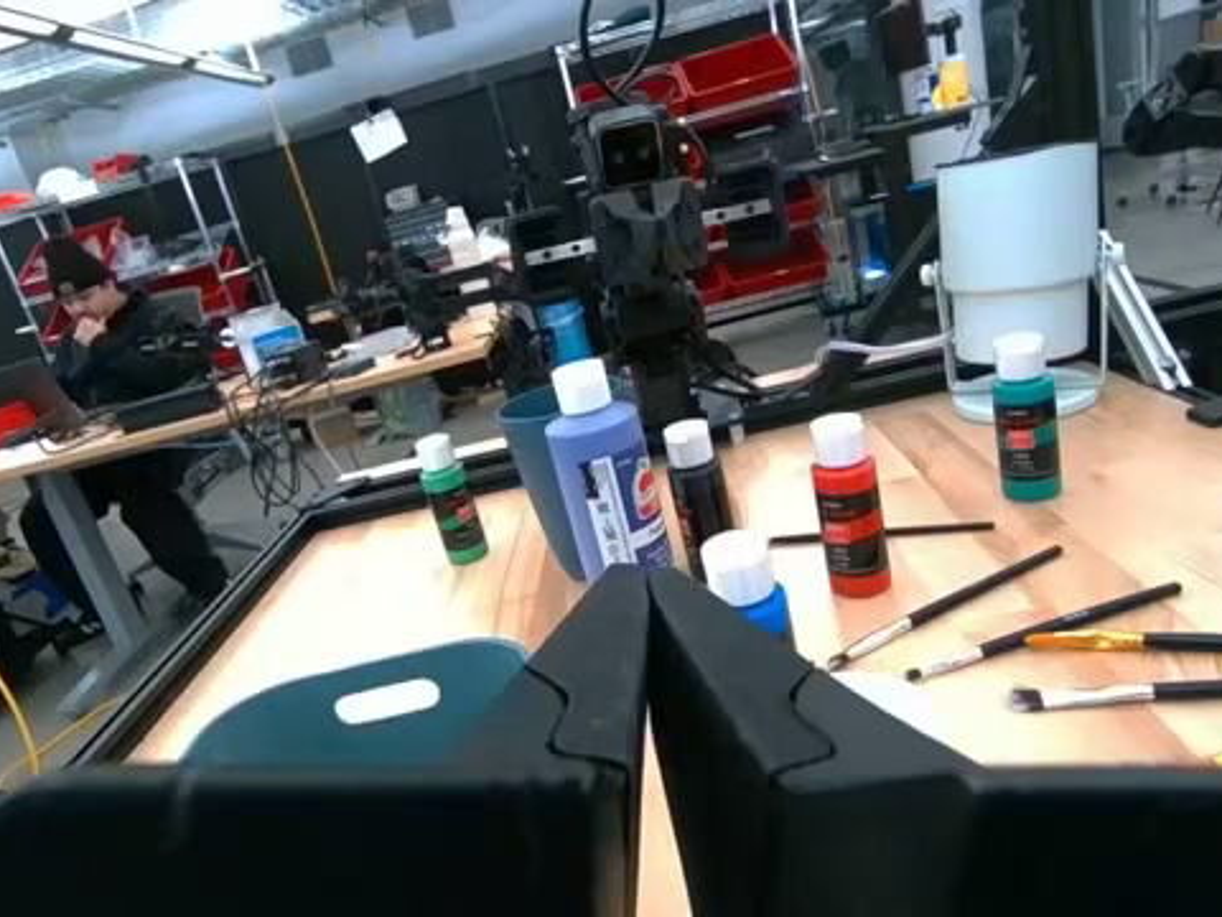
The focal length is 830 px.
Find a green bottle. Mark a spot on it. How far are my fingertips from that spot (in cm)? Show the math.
Where the fingertips would meet: pixel (648, 610), depth ≈ 11.0 cm
Green bottle: pixel (444, 475), depth ≈ 62.2 cm
Forward = object depth - fingertip depth = 62.2 - 11.0 = 51.2 cm
Right of the fingertips ≈ -10.6 cm
Down from the fingertips ≈ -1.2 cm
Distance = √(forward² + right² + down²) = √(51.2² + (-10.6)² + (-1.2)²) = 52.3 cm
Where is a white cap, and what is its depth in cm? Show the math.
Position in the image: (737, 548)
Edge pixels: (707, 574), (769, 562)
Size in the image = √((769 - 707)² + (574 - 562)²) = 63 px
Physical size ≈ 2.5 cm
Depth = focal length × physical size / size in the image = 830 × 2.5 / 63 = 32.9 cm
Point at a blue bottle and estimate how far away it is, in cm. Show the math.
Position in the image: (596, 436)
Edge pixels: (557, 481), (648, 456)
Size in the image = √((648 - 557)² + (481 - 456)²) = 94 px
Physical size ≈ 4.9 cm
Depth = focal length × physical size / size in the image = 830 × 4.9 / 94 = 43.3 cm
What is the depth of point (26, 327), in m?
4.591
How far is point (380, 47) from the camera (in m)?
4.453
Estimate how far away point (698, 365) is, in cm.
82.9
